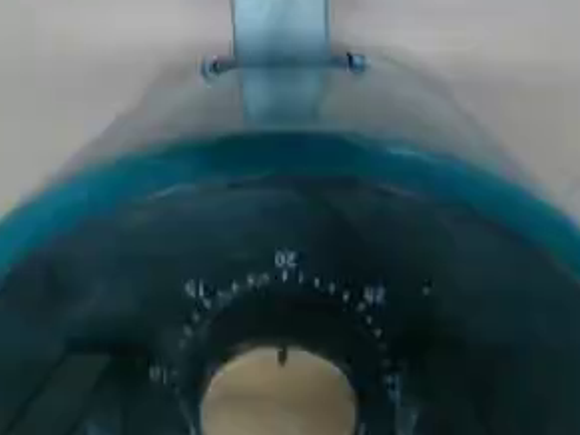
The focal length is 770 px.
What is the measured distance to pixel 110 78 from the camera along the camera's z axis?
0.417 metres

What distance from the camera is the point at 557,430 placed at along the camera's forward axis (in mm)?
178

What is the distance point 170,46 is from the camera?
0.412 meters

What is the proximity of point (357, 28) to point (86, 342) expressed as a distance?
0.911 ft

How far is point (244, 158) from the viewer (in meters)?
0.163

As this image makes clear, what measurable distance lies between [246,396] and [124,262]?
1.55 inches

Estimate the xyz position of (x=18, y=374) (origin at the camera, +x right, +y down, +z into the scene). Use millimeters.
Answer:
(-60, 34, 177)

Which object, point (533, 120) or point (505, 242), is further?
point (533, 120)

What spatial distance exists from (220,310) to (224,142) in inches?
1.43

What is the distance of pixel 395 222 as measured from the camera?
0.165 meters

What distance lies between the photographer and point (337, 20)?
40.6 centimetres

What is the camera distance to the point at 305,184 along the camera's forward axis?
16.3cm

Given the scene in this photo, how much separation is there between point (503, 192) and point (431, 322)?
0.106 ft

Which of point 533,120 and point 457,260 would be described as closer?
point 457,260

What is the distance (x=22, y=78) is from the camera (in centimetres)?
41.9

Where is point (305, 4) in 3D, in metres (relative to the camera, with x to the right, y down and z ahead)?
(0.006, -0.077, 0.274)

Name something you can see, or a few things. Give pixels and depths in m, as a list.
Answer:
- knob (278, 416): 0.156 m
